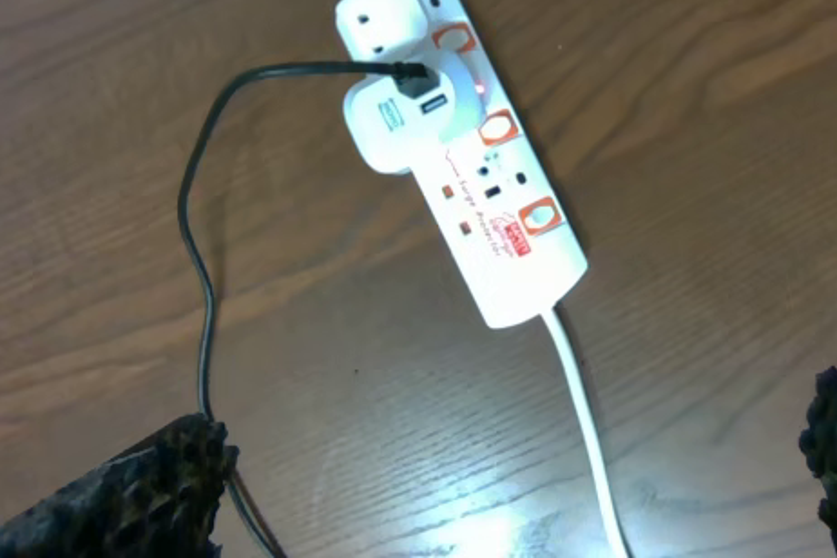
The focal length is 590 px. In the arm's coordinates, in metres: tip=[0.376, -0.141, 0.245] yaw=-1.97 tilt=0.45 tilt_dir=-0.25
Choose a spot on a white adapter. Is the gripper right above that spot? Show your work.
White adapter: at (442, 133)
Where the gripper would land: (522, 300)
Error right in the picture ~ -0.040 m
Error up in the picture ~ 0.086 m
Picture right, in the arm's axes = (cos(yaw), sin(yaw)) = (cos(-1.97), sin(-1.97)) = (-0.389, -0.921)
Picture up, in the arm's axes = (-sin(yaw), cos(yaw)) = (0.921, -0.389)
Move = error right * picture right + error up * picture up = -0.040 * (-0.389, -0.921) + 0.086 * (0.921, -0.389) = (0.095, 0.003) m
New position = tip + move = (0.376, -0.141) + (0.095, 0.003) = (0.471, -0.138) m
Distance to move = sqrt(0.095**2 + 0.003**2) = 0.095 m
Lined up (within 0.02 m)? 0.095 >= 0.02, so no
